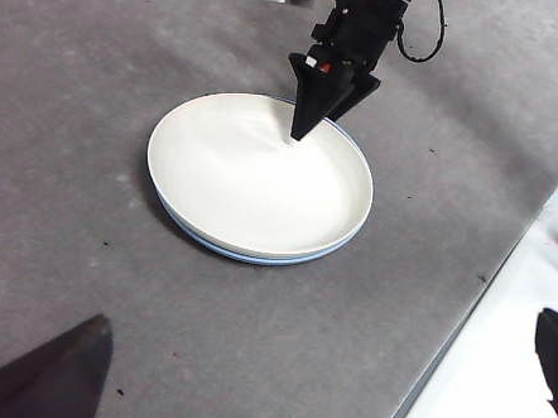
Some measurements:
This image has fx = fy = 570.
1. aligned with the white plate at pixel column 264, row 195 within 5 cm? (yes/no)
no
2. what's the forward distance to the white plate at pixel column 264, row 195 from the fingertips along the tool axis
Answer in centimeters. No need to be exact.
38 cm
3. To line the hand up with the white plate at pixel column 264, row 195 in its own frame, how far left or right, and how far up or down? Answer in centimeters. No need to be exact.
left 6 cm / down 12 cm
